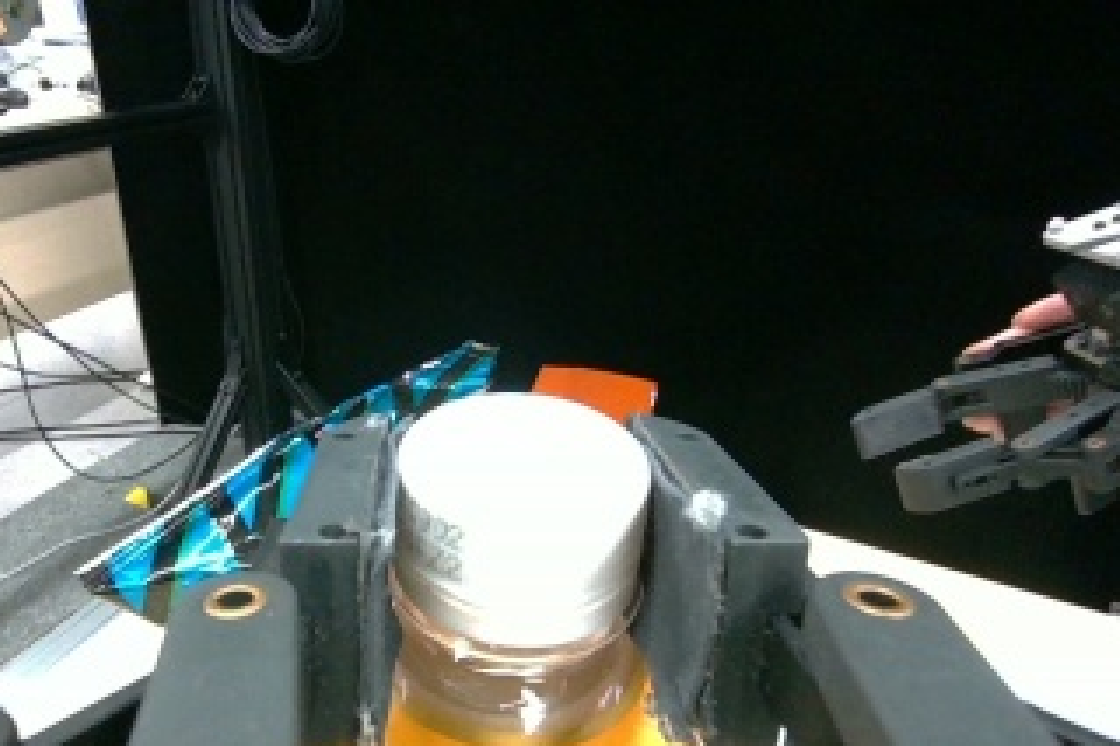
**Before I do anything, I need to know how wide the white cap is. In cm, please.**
3 cm

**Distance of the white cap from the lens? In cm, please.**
8 cm

